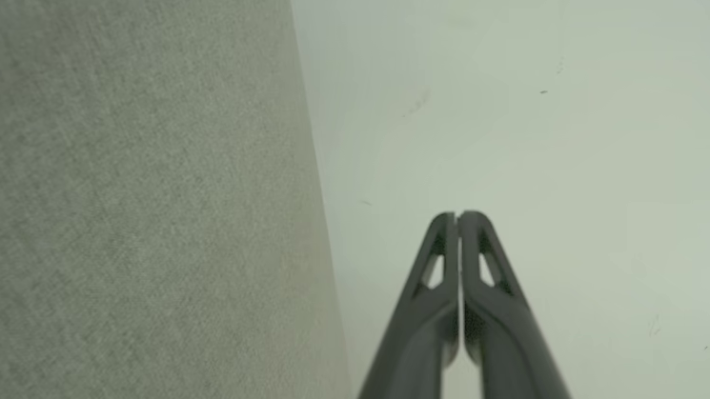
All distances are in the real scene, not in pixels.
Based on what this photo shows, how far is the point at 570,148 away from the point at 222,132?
42.0cm

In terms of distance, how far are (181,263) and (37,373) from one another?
69mm

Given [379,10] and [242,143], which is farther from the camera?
[379,10]

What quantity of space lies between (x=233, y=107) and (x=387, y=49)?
0.310 metres

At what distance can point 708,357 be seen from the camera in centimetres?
58.6

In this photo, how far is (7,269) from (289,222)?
18.6 centimetres

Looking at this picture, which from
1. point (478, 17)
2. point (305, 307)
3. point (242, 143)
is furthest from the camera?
point (478, 17)

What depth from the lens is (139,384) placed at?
0.662ft

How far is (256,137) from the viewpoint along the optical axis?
28.3 centimetres

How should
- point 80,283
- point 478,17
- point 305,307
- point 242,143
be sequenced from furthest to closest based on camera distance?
point 478,17
point 305,307
point 242,143
point 80,283

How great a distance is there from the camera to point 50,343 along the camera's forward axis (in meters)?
0.165

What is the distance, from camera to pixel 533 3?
1.492 feet

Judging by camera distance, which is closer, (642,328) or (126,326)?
(126,326)

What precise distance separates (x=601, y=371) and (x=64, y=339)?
2.269 feet

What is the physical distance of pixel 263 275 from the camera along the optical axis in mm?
294

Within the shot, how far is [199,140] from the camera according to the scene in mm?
233

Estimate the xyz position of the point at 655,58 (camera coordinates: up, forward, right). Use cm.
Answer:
(14.7, 43.8, 31.3)

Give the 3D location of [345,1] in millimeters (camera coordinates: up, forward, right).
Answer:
(219, 514, -12)

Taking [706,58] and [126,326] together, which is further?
[706,58]

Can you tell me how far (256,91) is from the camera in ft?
0.926

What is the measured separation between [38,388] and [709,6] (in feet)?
1.831

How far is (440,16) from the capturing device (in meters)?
0.492

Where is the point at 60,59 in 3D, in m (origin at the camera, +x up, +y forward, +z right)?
(0.045, 0.161, -0.092)
